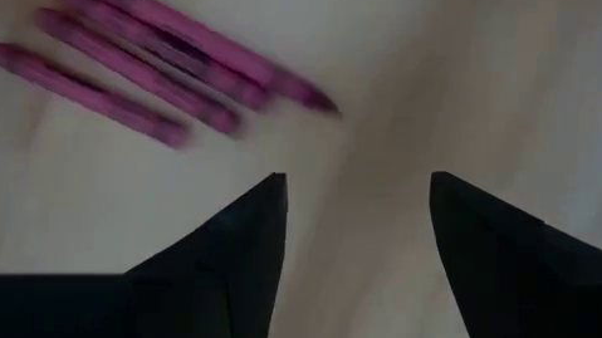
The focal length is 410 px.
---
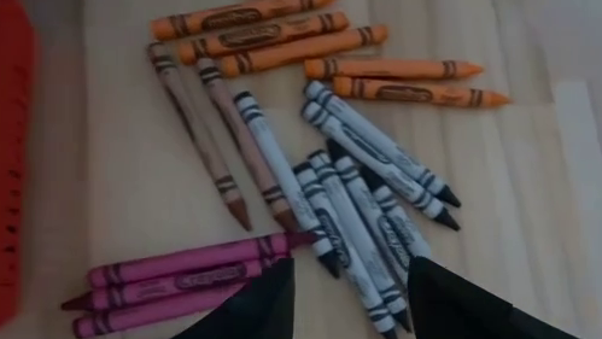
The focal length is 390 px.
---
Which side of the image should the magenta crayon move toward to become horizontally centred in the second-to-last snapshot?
Right.
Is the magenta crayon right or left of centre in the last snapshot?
Left.
